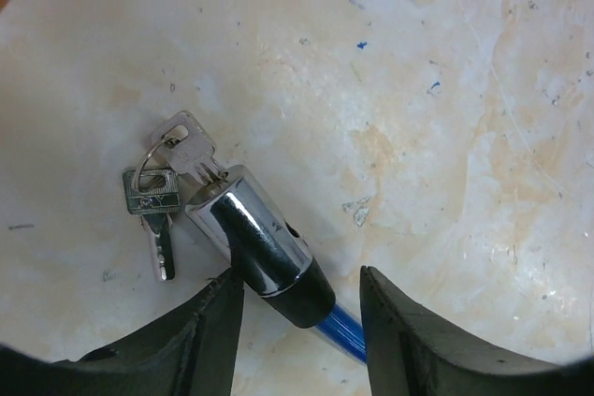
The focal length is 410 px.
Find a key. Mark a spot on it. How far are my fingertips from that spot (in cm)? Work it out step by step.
Where the fingertips would meet: at (299, 277), depth: about 14.9 cm
Key: at (153, 200), depth: about 13.6 cm
Ahead = object depth - fingertip depth = 13.6 - 14.9 = -1.3 cm
Right of the fingertips: about -4.9 cm
Down from the fingertips: about -2.7 cm
Straight-line distance = sqrt(ahead^2 + right^2 + down^2) = sqrt((-1.3)^2 + (-4.9)^2 + (-2.7)^2) = 5.7 cm
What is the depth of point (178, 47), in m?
0.131
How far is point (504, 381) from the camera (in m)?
0.043
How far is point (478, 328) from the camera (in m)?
0.192
